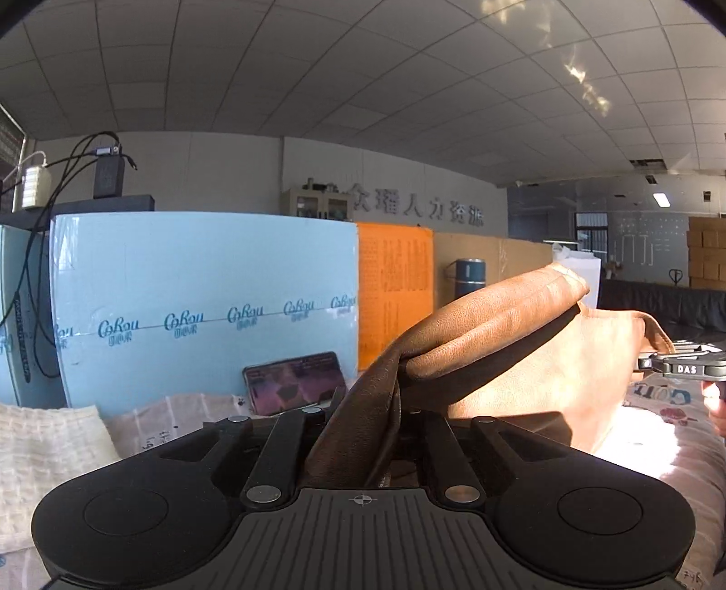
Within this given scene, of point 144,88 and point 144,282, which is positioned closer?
point 144,282

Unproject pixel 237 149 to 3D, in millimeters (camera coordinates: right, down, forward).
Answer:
(-1537, -1994, 3580)

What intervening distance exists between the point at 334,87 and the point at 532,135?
7.991 feet

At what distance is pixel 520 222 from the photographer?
609.9cm

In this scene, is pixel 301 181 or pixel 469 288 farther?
pixel 301 181

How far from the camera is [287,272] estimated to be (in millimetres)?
472

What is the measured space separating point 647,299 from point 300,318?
1.914m

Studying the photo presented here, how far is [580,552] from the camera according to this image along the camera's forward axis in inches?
1.48

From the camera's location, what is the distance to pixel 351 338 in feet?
1.861

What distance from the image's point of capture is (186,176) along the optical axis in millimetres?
3318

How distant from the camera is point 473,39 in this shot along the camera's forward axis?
5.750ft

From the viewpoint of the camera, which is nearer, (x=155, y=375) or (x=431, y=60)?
(x=155, y=375)

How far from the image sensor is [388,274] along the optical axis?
650 mm

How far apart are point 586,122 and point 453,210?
286.6cm

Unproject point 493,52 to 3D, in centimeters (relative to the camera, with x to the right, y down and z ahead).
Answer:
(98.8, -198.4, 187.2)

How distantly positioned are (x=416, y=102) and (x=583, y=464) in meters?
3.640

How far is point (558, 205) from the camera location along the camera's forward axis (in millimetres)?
5468
